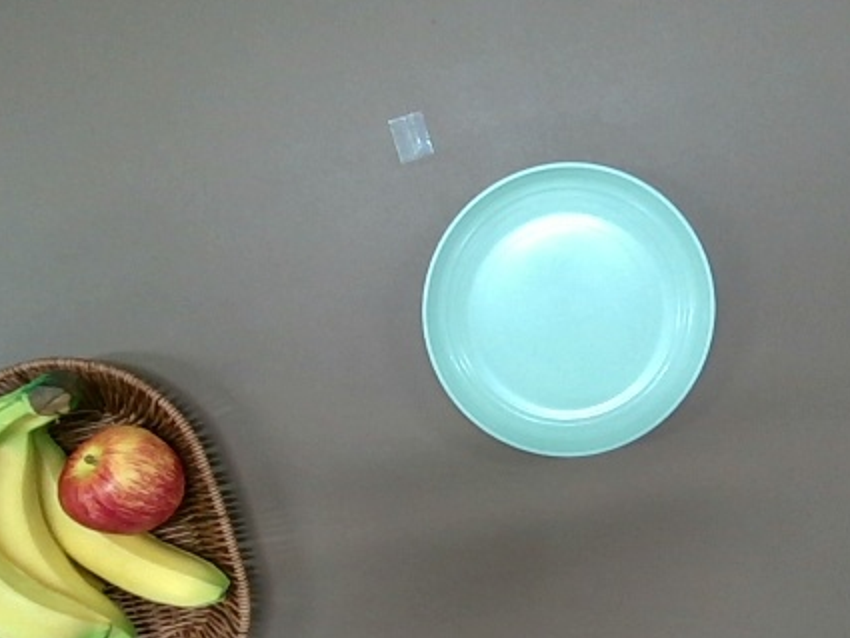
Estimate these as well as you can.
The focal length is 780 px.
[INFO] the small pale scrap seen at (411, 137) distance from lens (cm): 53
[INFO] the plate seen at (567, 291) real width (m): 0.20
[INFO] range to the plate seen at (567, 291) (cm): 54
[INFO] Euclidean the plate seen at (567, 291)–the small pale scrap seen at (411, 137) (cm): 15
